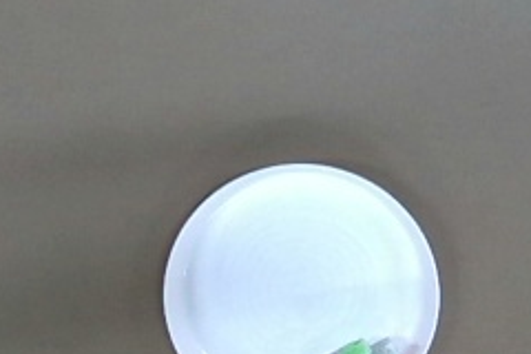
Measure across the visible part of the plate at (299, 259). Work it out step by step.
True size ≈ 18.5 cm
Opposite edges: (164, 296), (439, 296)
Apparent size = 439 − 164 = 275 px
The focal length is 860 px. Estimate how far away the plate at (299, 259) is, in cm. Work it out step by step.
Distance = focal length × true size / apparent size = 860 × 18.5 / 275 = 57.9 cm
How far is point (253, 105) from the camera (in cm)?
57.1
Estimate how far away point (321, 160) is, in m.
0.576
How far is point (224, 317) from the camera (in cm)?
59.1
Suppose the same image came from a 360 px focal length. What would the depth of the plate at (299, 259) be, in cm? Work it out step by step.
Distance = focal length × true size / apparent size = 360 × 18.5 / 275 = 24.2 cm
